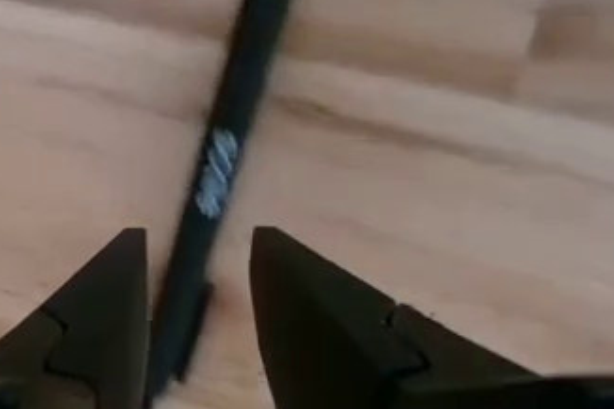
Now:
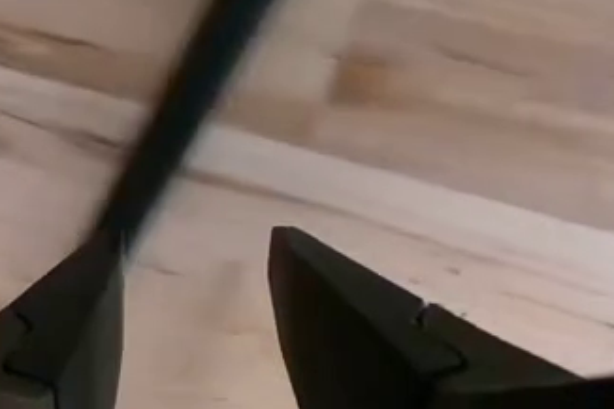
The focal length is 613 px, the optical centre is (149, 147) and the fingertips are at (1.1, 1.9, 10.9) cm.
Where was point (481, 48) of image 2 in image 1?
out of view
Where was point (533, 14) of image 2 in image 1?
out of view
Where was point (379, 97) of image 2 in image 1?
[588, 49]
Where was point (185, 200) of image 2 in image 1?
[357, 156]
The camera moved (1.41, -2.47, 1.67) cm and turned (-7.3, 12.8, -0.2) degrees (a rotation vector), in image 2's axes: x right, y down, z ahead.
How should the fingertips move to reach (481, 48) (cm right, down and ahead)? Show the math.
Same point in image 1: out of view, so can't triangulate
Depth by eye ≈ 10.4 cm
Right of the camera = (x - centre x) * depth / focal length = (481 - 149) * 10.4 / 613 = 5.6 cm
Down from the camera = (y - centre y) * depth / focal length = (48 - 147) * 10.4 / 613 = -1.7 cm
From the fingertips = (right, down, depth) - fingertips = (5.6, -1.7, 10.4) - (1.1, 1.9, 10.9) = (4.5, -3.6, -0.5) cm
If I closed now, would that point be between the fingertips? no
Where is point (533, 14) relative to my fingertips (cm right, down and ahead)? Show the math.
Same point in image 1: out of view, so can't triangulate
Depth by eye ≈ 10.1 cm
Right of the camera = (x - centre x) * depth / focal length = (533 - 149) * 10.1 / 613 = 6.3 cm
Down from the camera = (y - centre y) * depth / focal length = (14 - 147) * 10.1 / 613 = -2.2 cm
From the fingertips = (right, down, depth) - fingertips = (6.3, -2.2, 10.1) - (1.1, 1.9, 10.9) = (5.2, -4.1, -0.8) cm
If I closed now, would that point be between the fingertips? no
